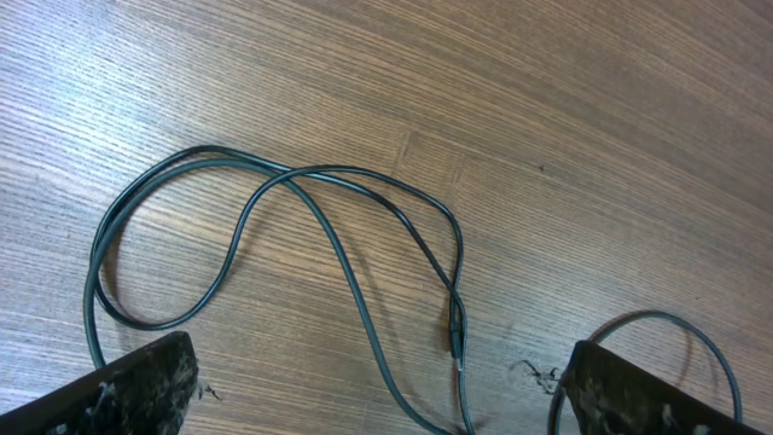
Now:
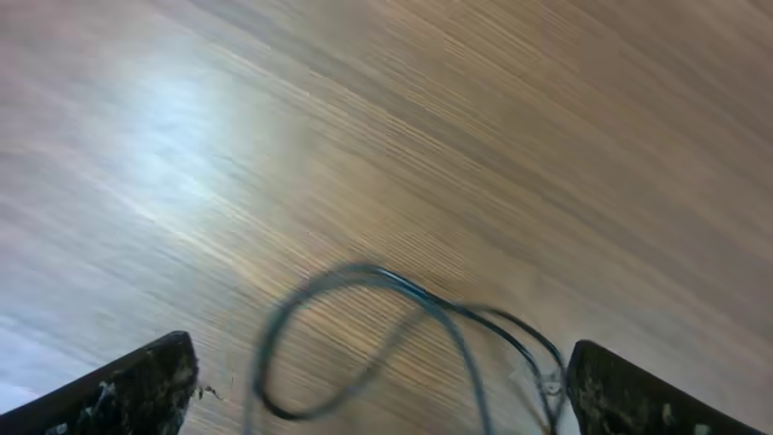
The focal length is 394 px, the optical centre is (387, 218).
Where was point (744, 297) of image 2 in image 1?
[643, 122]
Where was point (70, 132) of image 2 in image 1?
out of view
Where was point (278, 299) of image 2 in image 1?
[110, 203]
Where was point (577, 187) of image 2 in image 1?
[447, 25]
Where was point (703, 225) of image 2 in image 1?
[594, 50]
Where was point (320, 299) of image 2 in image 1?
[162, 195]
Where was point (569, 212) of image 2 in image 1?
[441, 54]
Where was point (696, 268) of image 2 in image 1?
[591, 99]
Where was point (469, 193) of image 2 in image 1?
[318, 49]
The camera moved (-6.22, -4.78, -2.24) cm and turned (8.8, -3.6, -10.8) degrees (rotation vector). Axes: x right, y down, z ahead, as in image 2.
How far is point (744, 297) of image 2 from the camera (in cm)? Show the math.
Same point in image 1: (643, 122)
Lens distortion: small
Corrected for the turn = (643, 122) rotated by (-8.8, 3.6, 10.8) degrees = (683, 234)
Disparity in y = 234 - 297 = -63 px
Pixels from centre = 234 - 218 = 16 px
Depth = (focal length * move down - pixels from centre * move ahead) / disparity = (394 * (-4.78) - 16 * (-2.24)) / (-63) = (-1883.32 - (-35.84)) / (-63) = -1847.48 / (-63) = 29.3 cm
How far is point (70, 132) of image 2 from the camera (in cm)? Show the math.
Same point in image 1: out of view, so can't triangulate
Depth ≈ 21.3 cm
